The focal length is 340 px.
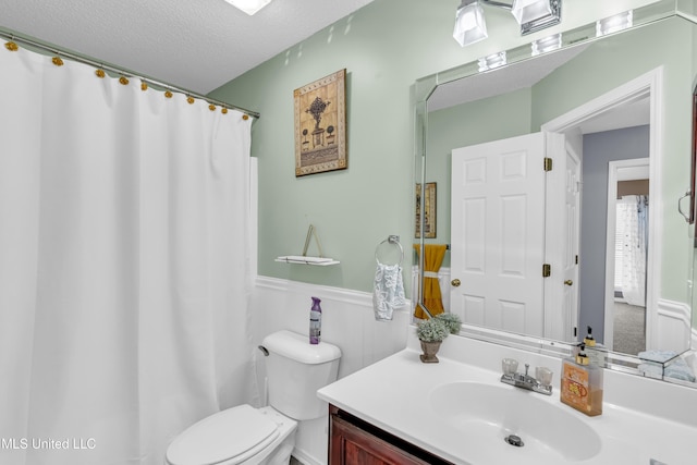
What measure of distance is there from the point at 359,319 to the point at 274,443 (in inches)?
25.2

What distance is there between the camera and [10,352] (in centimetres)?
123

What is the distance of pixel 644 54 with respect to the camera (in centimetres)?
95

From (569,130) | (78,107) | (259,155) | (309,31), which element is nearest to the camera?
(569,130)

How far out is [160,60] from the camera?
2018 millimetres

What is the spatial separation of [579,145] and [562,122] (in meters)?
0.10

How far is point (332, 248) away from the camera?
1.72 metres

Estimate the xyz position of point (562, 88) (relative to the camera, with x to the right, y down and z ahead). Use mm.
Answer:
(698, -469, 1097)

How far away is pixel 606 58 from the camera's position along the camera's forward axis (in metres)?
1.01

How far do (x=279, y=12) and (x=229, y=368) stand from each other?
1.87 m

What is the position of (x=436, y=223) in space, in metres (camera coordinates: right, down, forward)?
(0.35, -0.04, 1.36)

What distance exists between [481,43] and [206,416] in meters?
2.14

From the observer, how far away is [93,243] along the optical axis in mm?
1429

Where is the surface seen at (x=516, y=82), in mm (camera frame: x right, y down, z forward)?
(592, -528, 1183)

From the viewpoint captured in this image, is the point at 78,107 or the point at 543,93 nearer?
the point at 543,93

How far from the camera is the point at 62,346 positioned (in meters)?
1.37

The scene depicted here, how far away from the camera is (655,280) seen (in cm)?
95

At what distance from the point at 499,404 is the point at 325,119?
1.42 meters

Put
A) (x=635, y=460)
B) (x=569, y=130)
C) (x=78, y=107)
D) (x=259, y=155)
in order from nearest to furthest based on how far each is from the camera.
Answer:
(x=635, y=460)
(x=569, y=130)
(x=78, y=107)
(x=259, y=155)

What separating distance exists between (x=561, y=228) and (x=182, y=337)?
67.9 inches

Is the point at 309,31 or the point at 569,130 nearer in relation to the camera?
the point at 569,130

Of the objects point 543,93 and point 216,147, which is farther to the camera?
point 216,147

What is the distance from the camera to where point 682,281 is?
910mm
